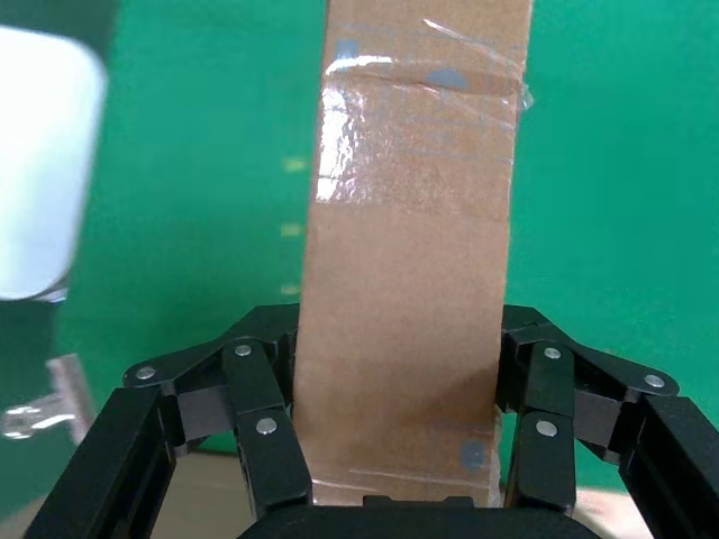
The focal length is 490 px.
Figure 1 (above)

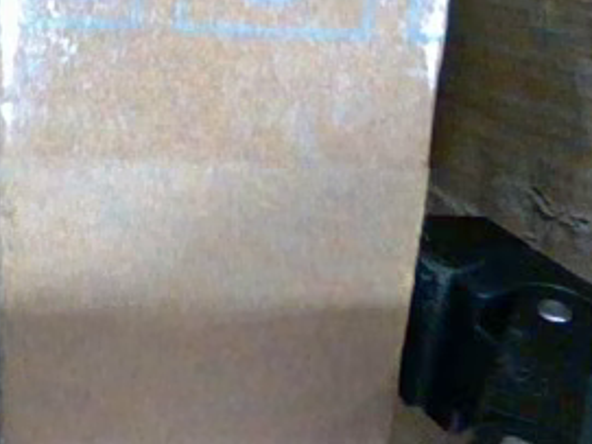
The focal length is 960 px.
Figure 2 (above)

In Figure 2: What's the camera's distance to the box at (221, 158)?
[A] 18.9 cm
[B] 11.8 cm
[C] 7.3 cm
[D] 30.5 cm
B
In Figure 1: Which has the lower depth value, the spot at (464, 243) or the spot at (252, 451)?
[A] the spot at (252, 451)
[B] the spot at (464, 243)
A
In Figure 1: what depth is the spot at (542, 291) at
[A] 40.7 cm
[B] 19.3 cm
A
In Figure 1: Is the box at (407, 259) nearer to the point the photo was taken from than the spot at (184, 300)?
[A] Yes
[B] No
A
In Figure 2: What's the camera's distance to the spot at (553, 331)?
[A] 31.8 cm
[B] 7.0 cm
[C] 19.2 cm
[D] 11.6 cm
D
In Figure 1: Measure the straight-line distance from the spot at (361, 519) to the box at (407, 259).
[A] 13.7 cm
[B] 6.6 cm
B
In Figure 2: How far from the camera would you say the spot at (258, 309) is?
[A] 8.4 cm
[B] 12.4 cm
B
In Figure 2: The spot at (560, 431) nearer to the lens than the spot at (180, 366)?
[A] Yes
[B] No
A
